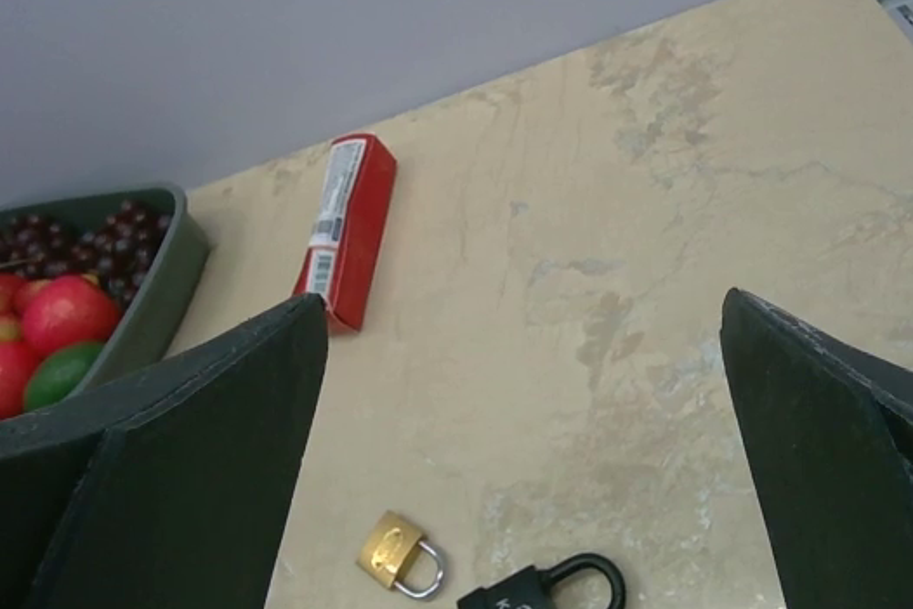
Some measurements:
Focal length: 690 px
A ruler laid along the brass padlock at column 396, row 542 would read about 5.3 cm.
